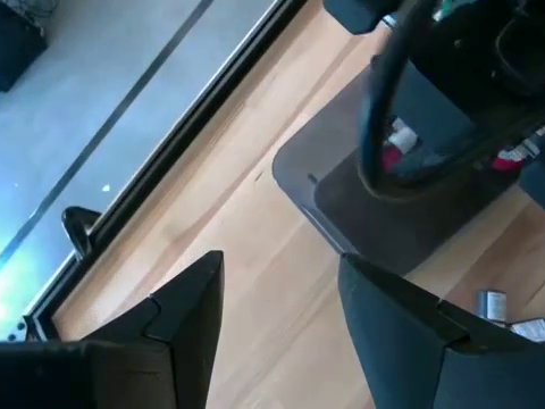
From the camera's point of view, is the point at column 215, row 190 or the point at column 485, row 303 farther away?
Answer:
the point at column 215, row 190
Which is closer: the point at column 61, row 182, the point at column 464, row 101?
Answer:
the point at column 464, row 101
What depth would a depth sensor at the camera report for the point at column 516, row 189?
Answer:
12.1 in
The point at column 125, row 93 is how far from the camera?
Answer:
75.0 in
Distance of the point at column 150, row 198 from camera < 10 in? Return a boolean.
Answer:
false
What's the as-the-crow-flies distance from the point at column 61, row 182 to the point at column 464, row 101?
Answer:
83.5 in
